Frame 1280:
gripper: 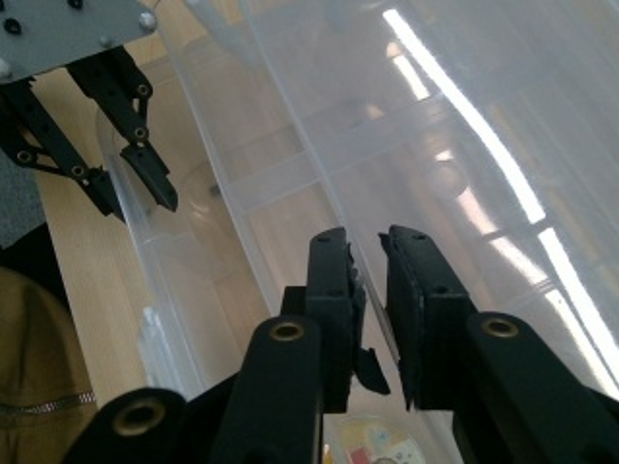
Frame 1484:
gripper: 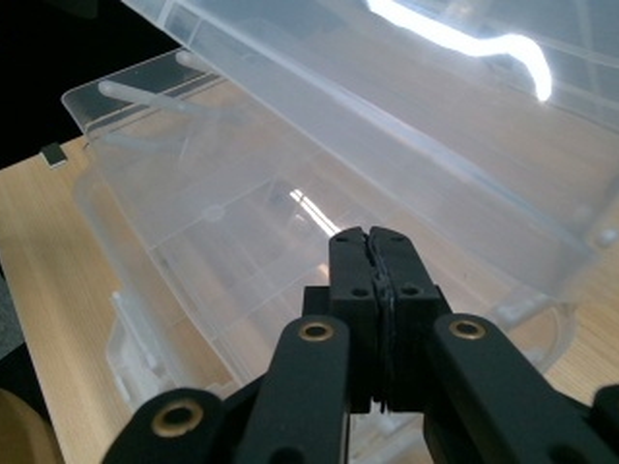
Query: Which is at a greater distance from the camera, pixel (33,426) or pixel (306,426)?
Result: Pixel (33,426)
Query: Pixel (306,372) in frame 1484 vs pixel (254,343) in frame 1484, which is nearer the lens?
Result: Pixel (306,372) in frame 1484
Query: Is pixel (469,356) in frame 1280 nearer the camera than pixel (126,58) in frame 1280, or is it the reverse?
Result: Pixel (469,356) in frame 1280
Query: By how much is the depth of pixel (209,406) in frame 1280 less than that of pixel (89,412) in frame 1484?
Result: 24.3cm
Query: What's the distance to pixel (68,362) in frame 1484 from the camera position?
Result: 33.7cm
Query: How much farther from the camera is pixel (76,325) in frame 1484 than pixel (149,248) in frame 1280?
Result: 14.7cm
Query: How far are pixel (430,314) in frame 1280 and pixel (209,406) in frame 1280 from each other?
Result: 4.0cm
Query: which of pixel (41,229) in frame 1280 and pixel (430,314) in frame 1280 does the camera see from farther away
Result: Pixel (41,229) in frame 1280
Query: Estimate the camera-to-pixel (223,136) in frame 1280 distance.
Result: 32.9cm
